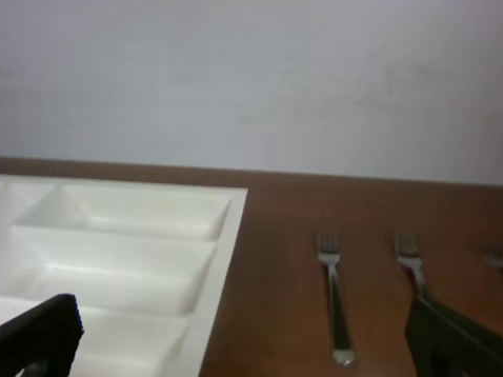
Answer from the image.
<question>For a student exercise: find the displacement, in the gripper frame, from the fingertips to the shiny fork handle at (344, 355).</question>
<answer>It needs 8.8 cm right, 18.0 cm down and 13.2 cm forward.</answer>
